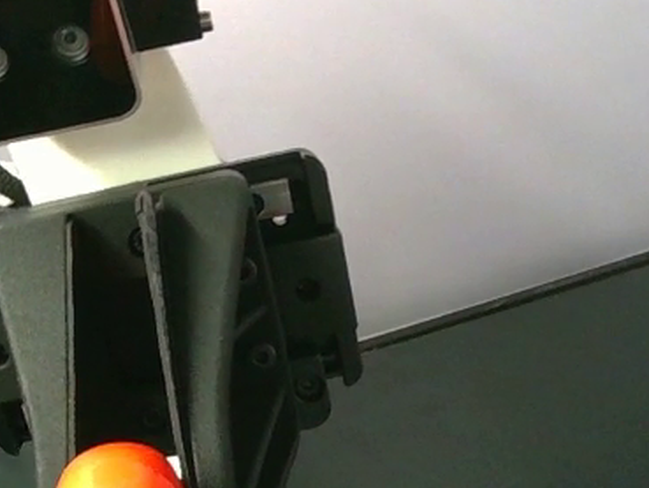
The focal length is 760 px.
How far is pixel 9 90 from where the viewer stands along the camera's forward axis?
0.160m

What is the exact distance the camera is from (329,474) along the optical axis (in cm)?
64.0

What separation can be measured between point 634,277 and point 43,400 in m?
0.706

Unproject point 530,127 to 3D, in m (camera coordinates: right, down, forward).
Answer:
(0.195, -0.112, 0.751)

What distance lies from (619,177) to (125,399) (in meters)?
0.733

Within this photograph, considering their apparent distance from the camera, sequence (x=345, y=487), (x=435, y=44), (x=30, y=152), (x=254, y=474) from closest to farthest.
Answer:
(x=254, y=474), (x=30, y=152), (x=345, y=487), (x=435, y=44)

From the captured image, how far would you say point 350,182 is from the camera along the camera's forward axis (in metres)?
0.741

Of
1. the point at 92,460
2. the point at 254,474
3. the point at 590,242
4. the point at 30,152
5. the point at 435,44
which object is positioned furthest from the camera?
the point at 590,242

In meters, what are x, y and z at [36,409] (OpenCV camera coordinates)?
(-0.057, 0.032, 0.145)

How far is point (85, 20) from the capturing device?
15.6cm

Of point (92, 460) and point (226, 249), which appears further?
point (226, 249)

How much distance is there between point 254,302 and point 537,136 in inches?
24.82

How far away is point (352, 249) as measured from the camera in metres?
0.781

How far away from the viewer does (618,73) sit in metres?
0.741

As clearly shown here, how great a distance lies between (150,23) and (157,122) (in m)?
0.025

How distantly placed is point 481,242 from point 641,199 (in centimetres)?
17.2

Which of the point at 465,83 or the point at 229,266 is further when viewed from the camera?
the point at 465,83

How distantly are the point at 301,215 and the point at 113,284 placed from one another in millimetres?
53

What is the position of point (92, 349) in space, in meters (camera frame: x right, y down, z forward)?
(-0.049, 0.022, 0.157)

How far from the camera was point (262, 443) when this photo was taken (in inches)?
6.46

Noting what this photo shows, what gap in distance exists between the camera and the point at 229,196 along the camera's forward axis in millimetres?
168

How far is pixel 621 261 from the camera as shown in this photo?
0.787 metres

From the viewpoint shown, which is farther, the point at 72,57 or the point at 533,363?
the point at 533,363
